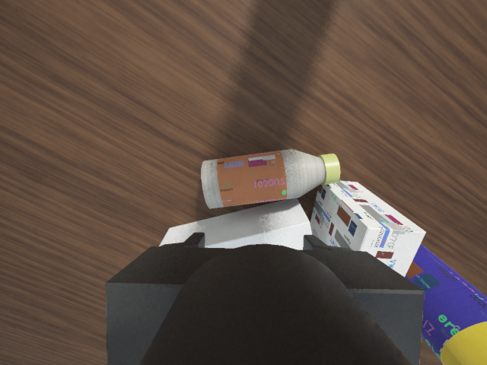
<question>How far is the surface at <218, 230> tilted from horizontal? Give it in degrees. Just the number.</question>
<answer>90</answer>
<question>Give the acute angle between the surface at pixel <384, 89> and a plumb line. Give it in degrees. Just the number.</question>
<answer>90</answer>
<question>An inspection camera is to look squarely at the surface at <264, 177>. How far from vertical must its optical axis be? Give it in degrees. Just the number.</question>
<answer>20</answer>
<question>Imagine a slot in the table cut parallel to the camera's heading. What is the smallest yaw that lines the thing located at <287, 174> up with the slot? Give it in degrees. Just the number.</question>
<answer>82</answer>
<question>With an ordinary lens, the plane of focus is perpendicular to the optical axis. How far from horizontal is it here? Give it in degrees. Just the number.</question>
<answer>21</answer>
